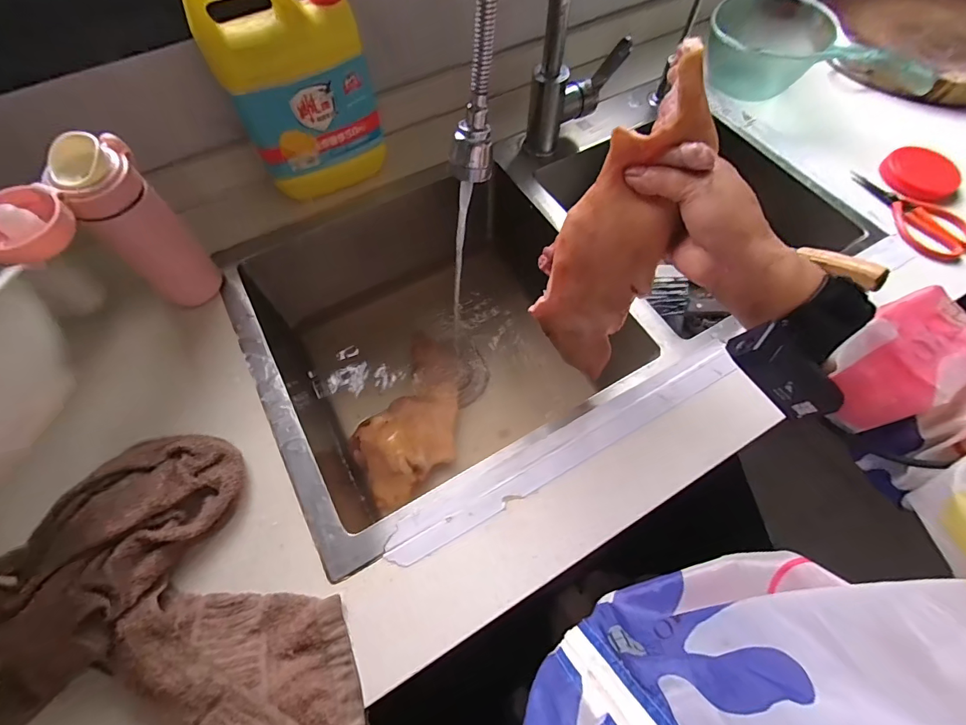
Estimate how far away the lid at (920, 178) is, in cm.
56.2
